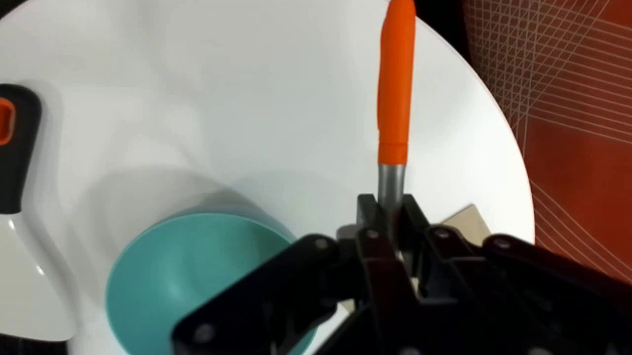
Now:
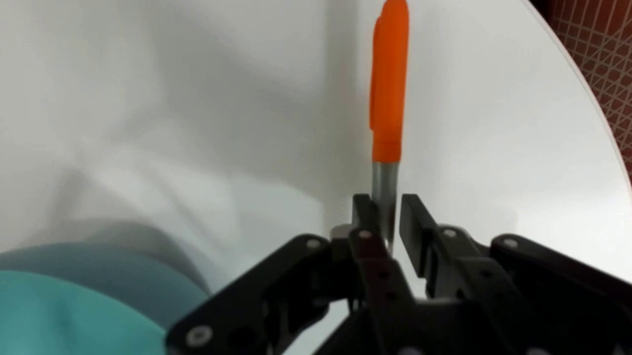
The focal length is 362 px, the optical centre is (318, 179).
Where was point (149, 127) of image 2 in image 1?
[218, 130]
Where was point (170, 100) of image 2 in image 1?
[227, 112]
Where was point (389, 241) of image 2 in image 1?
moved
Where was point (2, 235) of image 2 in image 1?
[141, 217]
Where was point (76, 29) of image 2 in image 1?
[168, 84]
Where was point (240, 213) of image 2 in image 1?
[281, 169]
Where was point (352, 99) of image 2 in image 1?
[330, 88]
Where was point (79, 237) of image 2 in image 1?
[188, 207]
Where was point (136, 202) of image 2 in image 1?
[218, 177]
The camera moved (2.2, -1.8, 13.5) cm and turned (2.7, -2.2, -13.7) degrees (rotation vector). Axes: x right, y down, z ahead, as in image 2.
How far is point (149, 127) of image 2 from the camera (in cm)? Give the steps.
Same point in image 1: (218, 130)
Lens distortion: small
Corrected for the turn = (218, 130) rotated by (-2.7, 2.2, 13.7) degrees = (245, 127)
Disparity in x = 245 - 149 = 96 px
Pixels from centre = 245 - 318 = -73 px
Depth = (focal length * move right - pixels from centre * move ahead) / disparity = (362 * 2.2 - (-73) * 13.5) / 96 = (796.4 - (-985.5)) / 96 = 1781.9 / 96 = 18.6 cm
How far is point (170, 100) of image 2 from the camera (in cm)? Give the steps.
Same point in image 1: (227, 112)
Lens distortion: small
Corrected for the turn = (227, 112) rotated by (-2.7, 2.2, 13.7) degrees = (258, 112)
Disparity in x = 258 - 170 = 88 px
Pixels from centre = 258 - 318 = -60 px
Depth = (focal length * move right - pixels from centre * move ahead) / disparity = (362 * 2.2 - (-60) * 13.5) / 88 = (796.4 - (-810)) / 88 = 1606.4 / 88 = 18.3 cm
